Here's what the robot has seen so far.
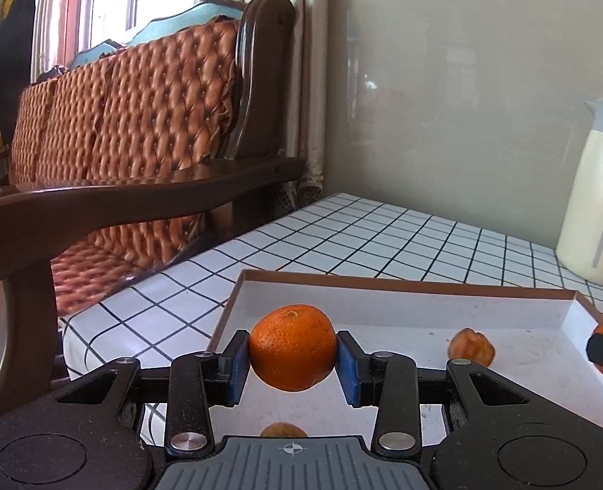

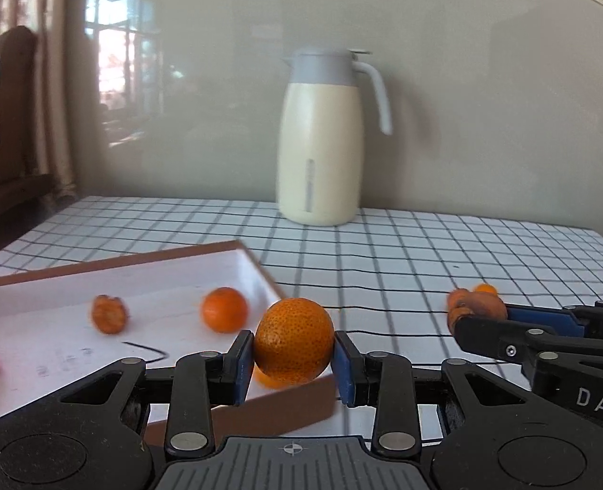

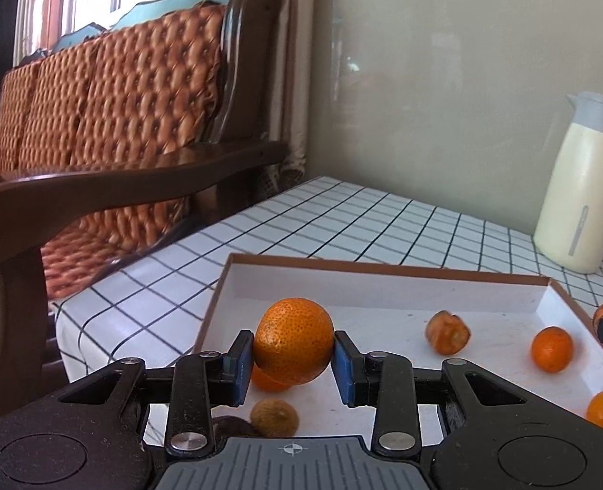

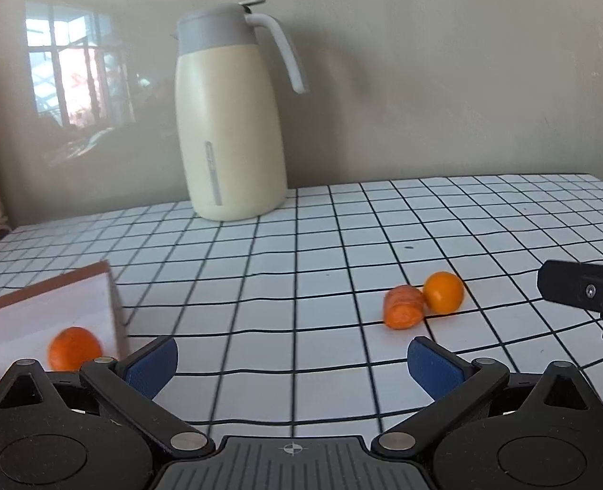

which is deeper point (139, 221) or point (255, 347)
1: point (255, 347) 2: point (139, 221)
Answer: 2
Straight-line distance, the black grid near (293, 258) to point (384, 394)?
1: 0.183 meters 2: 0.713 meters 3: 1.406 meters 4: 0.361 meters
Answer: 1
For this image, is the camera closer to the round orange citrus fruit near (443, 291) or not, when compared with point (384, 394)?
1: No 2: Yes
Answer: 1
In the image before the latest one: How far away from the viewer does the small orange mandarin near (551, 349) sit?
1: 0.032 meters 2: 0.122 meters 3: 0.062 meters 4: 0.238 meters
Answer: 4
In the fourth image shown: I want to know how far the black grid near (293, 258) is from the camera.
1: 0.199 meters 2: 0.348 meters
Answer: 2
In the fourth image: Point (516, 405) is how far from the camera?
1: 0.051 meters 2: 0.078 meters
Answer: 2
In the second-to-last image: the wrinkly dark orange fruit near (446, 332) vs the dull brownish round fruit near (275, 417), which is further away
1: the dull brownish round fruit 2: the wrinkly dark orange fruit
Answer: 2
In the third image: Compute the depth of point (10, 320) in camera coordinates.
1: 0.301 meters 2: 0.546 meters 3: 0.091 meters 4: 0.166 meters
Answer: 1
